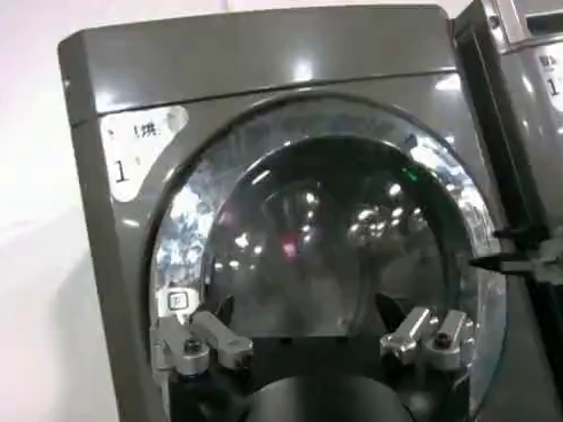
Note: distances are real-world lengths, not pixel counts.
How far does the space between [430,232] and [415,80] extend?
259 mm

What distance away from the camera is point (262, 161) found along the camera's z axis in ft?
1.798

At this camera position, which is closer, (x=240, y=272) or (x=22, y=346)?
(x=240, y=272)

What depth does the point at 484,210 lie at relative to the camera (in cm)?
61.0

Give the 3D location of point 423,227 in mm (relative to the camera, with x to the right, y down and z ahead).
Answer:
(231, 27, 609)

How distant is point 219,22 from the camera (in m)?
0.578

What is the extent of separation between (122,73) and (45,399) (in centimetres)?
97.3

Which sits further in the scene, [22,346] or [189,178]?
[22,346]

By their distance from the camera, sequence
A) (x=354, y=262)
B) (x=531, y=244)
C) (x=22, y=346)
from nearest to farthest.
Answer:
(x=531, y=244)
(x=354, y=262)
(x=22, y=346)

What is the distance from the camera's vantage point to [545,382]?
63.2cm

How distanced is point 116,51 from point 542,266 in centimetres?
60.9

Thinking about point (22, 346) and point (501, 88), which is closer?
point (501, 88)

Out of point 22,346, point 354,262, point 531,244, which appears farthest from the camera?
point 22,346

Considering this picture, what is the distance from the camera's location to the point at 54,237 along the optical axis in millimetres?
1136

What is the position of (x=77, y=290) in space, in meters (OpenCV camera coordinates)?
(-0.604, 0.236, 1.124)

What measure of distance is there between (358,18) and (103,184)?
487 mm

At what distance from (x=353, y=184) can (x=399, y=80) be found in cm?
19.8

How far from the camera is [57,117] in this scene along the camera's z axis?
3.950 feet

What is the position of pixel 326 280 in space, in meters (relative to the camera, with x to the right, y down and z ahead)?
(0.068, 0.104, 0.568)

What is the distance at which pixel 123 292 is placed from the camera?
0.503 m

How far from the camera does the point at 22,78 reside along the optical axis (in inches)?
47.20

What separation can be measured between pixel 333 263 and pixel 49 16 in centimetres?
130.5

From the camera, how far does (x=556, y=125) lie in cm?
70.5
